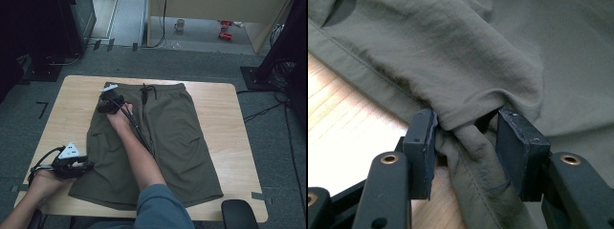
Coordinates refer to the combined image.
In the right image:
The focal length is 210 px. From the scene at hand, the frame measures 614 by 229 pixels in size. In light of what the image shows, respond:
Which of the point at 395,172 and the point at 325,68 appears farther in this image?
the point at 325,68

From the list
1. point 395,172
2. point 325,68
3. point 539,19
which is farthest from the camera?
point 539,19

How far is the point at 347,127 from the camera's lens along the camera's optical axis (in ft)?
0.373

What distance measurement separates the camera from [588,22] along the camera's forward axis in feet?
0.592

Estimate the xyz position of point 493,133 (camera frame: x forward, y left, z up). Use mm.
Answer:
(106, -16, -9)

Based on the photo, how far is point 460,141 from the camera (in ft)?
0.315

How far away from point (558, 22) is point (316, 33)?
6.99 inches

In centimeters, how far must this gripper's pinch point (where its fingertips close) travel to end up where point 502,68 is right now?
3.8

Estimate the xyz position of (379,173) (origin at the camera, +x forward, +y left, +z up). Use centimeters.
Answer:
(6.1, 2.5, -1.8)

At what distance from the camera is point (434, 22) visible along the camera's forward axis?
0.122 meters

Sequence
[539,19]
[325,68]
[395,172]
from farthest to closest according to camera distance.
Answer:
[539,19], [325,68], [395,172]

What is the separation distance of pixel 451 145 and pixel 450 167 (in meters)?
0.010

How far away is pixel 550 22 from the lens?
0.173 metres

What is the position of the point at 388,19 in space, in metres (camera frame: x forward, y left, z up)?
(0.130, 0.047, 0.061)

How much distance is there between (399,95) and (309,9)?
9.6 cm

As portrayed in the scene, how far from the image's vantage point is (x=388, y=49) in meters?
0.115

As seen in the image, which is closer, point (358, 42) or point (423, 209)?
point (423, 209)

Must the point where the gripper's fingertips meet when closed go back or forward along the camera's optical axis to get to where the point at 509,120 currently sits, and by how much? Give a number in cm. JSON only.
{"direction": "back", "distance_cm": 2.3}

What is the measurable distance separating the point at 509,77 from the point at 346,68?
0.086 m

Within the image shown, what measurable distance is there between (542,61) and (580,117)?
0.048 meters

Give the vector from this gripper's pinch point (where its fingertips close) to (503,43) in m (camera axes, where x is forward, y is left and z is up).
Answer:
(0.006, -0.021, 0.048)

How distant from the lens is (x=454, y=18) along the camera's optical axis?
12.0 cm

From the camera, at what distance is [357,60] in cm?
10.7

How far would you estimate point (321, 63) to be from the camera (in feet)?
0.370

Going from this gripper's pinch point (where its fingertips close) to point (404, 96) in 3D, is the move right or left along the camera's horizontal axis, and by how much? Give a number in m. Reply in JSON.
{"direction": "left", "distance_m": 0.030}

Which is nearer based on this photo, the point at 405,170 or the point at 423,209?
the point at 405,170

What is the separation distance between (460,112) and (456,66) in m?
0.034
